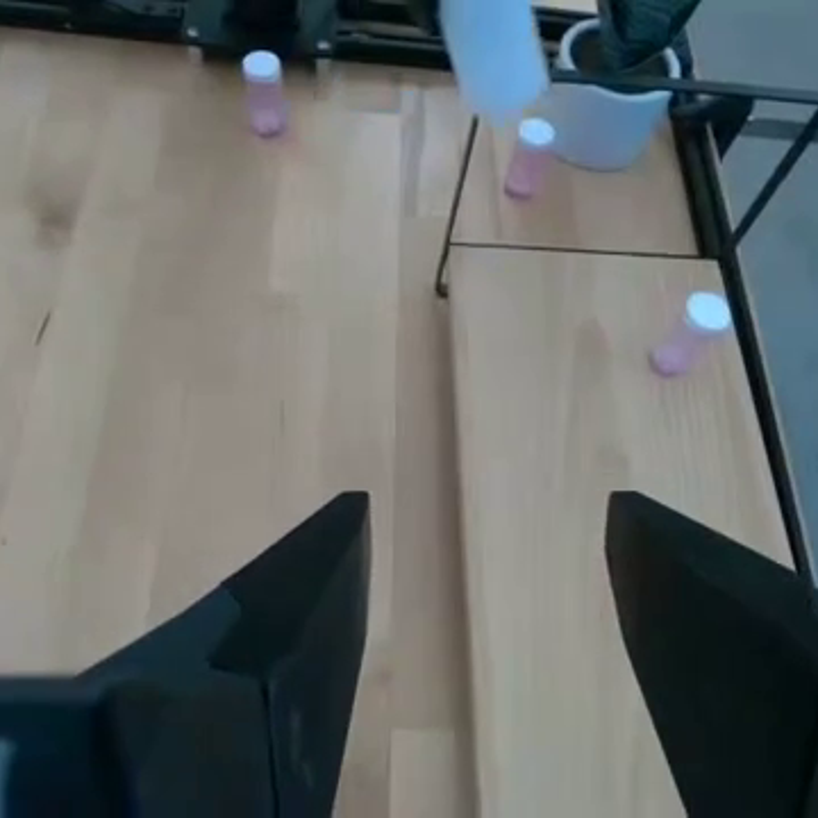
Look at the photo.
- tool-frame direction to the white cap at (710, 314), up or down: down
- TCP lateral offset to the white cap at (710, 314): right: 16.6 centimetres
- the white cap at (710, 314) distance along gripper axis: 32.4 centimetres
